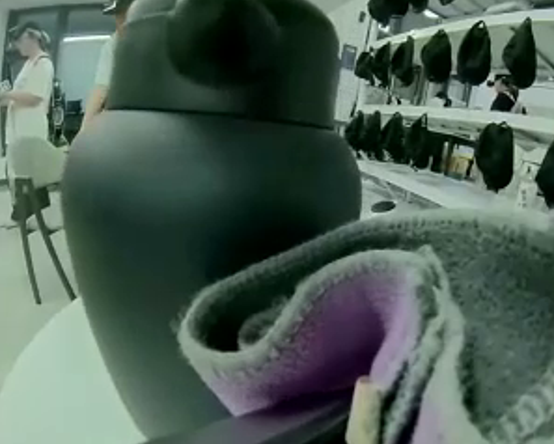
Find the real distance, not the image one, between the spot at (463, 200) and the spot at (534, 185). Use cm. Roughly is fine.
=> 34cm
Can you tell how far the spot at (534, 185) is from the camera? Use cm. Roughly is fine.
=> 71cm
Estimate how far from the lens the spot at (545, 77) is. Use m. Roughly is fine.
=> 1.00m
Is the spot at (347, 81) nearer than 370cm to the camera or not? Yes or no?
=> No
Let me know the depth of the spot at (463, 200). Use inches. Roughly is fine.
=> 41in
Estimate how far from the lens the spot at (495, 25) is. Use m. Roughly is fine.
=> 0.78m
